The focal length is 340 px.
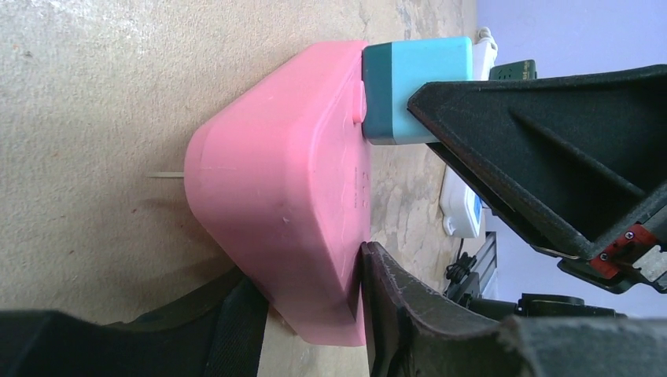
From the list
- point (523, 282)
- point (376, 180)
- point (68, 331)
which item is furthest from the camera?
point (523, 282)

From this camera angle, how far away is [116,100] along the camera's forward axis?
10.3cm

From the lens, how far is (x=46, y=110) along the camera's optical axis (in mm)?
88

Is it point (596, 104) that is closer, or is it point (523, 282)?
point (596, 104)

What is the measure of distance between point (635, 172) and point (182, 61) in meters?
0.158

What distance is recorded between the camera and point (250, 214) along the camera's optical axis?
0.080 m

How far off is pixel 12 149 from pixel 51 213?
0.018 metres

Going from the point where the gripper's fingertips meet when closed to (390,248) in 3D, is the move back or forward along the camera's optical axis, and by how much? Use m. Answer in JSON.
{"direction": "forward", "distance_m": 0.120}

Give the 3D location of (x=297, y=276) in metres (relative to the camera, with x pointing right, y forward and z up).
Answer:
(-0.012, 0.101, -0.025)

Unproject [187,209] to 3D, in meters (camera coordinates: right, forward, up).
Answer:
(-0.055, 0.122, -0.006)

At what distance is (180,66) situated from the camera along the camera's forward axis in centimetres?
12.0

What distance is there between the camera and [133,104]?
10.7cm

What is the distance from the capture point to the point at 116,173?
10.2 cm

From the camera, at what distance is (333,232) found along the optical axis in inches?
3.79

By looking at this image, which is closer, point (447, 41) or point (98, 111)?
point (98, 111)

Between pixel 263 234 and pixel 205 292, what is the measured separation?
25 millimetres

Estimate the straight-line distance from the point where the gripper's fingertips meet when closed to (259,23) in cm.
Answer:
10.5

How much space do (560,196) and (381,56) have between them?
85 mm

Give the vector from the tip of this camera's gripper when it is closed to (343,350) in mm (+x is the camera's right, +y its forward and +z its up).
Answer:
(11, 59, -74)

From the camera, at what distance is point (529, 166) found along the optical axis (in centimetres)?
11.8

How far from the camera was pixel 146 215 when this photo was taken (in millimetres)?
110

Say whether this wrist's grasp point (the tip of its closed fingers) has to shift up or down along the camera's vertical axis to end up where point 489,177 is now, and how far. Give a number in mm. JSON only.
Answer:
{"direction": "up", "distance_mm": 29}

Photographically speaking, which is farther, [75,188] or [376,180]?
[376,180]

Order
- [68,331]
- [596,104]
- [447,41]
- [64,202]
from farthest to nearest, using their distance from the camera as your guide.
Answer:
[447,41] > [596,104] > [64,202] > [68,331]

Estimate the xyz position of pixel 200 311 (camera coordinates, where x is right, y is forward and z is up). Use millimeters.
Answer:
(-32, 78, -28)

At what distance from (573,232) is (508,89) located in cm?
5.4

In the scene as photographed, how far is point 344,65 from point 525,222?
10.2 centimetres
